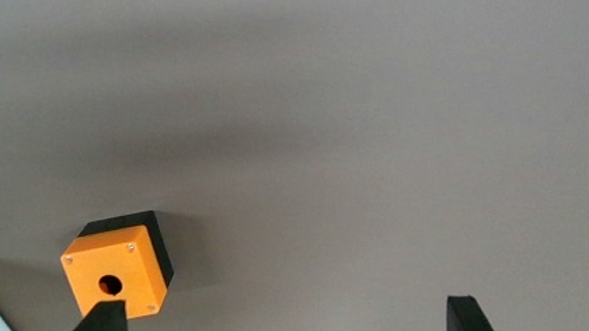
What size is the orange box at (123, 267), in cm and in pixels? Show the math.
Real size ≈ 9.4 cm
Edges: (67, 280), (169, 258)
Size in pixels = √((169 − 67)² + (280 − 258)²) = 104 px
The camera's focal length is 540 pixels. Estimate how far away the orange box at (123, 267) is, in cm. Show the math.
Depth = focal length × real size ÷ size in pixels = 540 × 9.4 ÷ 104 = 48.8 cm
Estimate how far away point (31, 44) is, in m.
0.49
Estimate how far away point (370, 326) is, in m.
0.59
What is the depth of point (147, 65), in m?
0.50
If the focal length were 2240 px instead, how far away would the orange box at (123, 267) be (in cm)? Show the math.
Depth = focal length × real size ÷ size in pixels = 2240 × 9.4 ÷ 104 = 202.5 cm
